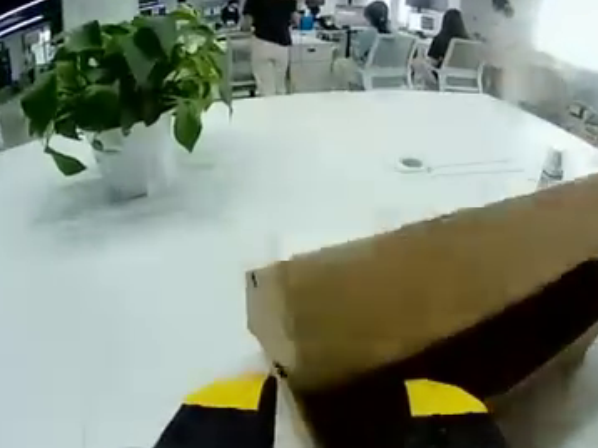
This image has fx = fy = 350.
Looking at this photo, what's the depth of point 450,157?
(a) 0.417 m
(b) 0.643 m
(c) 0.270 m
b

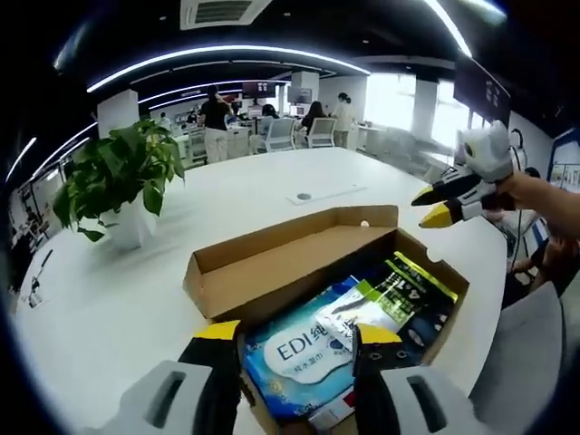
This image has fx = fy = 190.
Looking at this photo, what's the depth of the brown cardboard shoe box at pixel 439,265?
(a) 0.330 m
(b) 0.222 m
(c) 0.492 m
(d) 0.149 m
b

